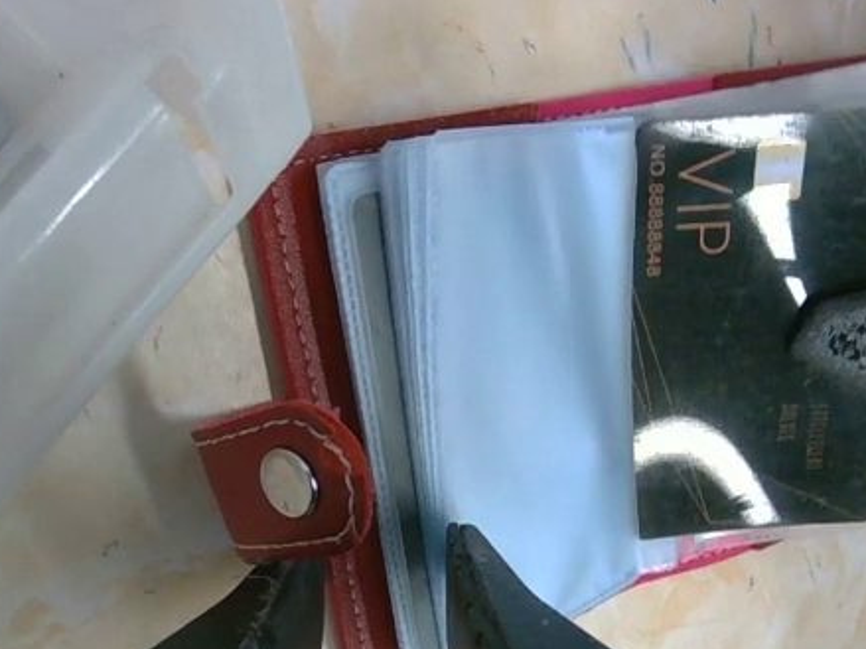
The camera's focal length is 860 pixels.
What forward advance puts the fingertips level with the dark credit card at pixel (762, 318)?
The dark credit card at pixel (762, 318) lies ahead of the gripper tips, along the gripper axis, by 4.5 centimeters.

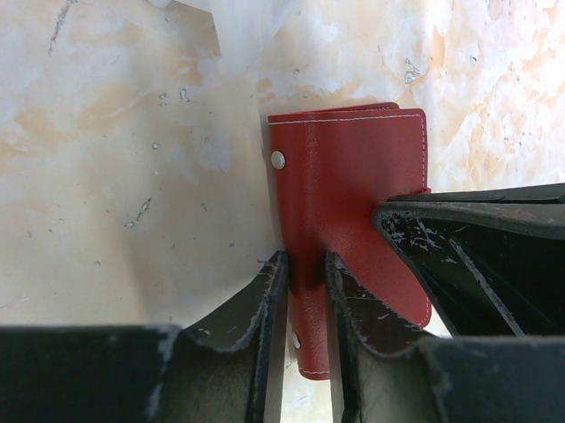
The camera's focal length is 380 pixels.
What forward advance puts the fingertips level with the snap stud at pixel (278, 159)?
The snap stud at pixel (278, 159) lies ahead of the gripper tips, along the gripper axis, by 2.3 centimeters.

